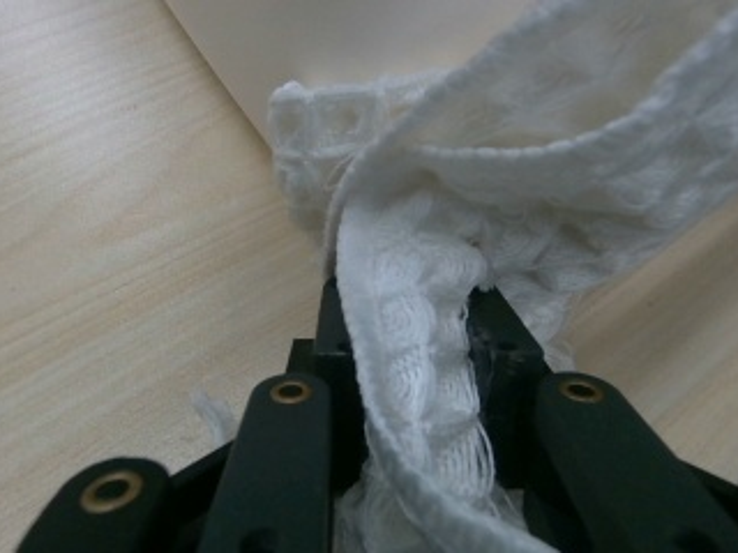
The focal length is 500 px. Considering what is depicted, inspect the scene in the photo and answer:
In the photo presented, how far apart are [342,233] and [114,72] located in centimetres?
15.8

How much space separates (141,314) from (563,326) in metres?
0.115

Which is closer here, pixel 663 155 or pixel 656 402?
pixel 663 155

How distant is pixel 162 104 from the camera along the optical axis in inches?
7.26

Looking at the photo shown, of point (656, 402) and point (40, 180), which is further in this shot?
point (40, 180)

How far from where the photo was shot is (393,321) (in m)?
0.083

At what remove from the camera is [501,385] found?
7.9cm

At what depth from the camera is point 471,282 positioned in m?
0.093

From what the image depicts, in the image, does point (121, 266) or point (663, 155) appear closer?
point (663, 155)

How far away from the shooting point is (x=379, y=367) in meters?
0.078

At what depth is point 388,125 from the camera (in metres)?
0.095

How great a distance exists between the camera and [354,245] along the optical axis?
90 millimetres

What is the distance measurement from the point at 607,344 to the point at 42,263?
165mm

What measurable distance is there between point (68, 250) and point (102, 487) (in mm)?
115

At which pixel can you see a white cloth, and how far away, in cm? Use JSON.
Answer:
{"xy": [418, 302], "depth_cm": 8.5}

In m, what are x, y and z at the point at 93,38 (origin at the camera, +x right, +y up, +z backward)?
(-0.114, 0.099, -0.205)

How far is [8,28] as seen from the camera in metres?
0.208

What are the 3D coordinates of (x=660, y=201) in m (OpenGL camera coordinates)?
(0.050, 0.013, -0.085)
